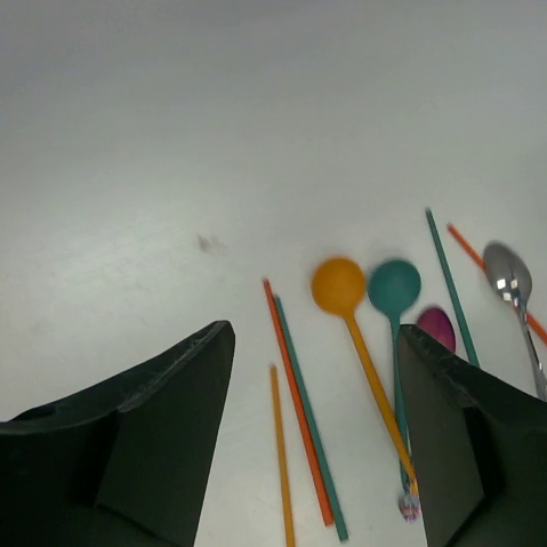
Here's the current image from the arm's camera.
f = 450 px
Q: how far is the silver spoon away from the gripper tips
Measure in centimeters. Format: JSON
A: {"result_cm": 24.7}
